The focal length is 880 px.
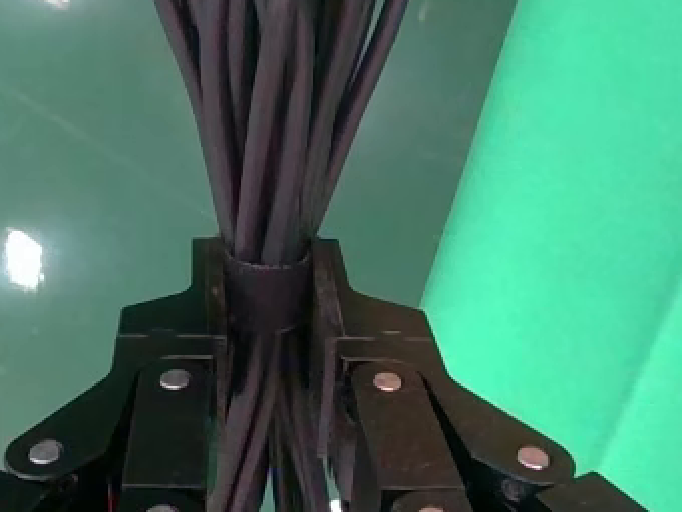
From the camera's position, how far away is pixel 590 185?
0.411 metres

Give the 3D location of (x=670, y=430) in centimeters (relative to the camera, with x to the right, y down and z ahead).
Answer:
(14.7, 7.9, 41.8)

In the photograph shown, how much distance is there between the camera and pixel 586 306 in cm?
42.7

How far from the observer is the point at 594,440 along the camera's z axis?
1.447ft

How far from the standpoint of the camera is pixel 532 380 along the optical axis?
0.454m

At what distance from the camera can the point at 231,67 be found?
140 millimetres

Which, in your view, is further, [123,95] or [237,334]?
[123,95]

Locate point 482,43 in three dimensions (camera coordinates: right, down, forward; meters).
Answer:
(0.065, -0.100, 0.424)

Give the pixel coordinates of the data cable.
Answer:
(275, 45)

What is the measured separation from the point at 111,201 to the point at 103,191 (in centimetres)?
1.0

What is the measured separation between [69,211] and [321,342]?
1.862 feet

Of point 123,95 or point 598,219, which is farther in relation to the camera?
point 123,95

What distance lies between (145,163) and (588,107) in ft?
1.020

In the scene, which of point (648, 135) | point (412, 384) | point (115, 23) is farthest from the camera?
point (115, 23)

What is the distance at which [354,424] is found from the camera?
0.394ft

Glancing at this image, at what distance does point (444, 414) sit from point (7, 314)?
72.3 centimetres

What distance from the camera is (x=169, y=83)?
564 millimetres

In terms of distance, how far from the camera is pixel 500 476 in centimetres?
11.0
